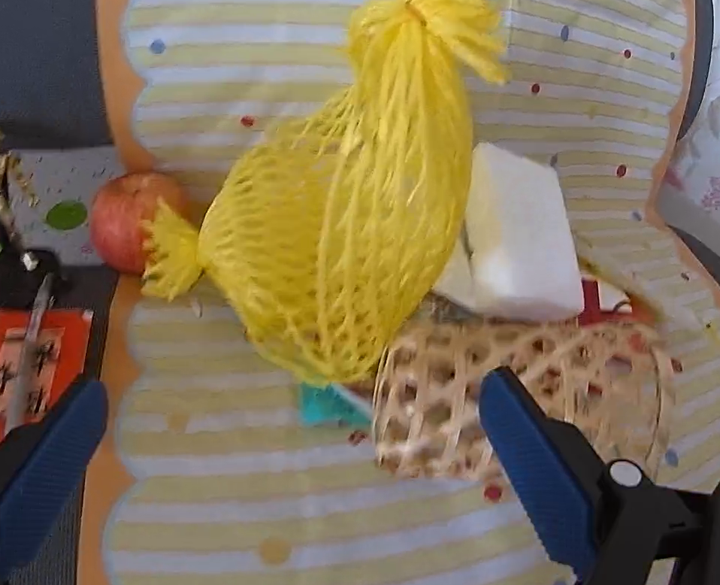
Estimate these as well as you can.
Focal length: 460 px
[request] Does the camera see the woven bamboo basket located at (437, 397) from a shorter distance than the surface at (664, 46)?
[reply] yes
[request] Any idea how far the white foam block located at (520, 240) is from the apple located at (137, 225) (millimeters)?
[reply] ~239 mm
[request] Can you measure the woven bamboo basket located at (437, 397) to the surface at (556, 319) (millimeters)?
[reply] ~118 mm
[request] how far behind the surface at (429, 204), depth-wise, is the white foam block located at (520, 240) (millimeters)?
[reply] ~73 mm
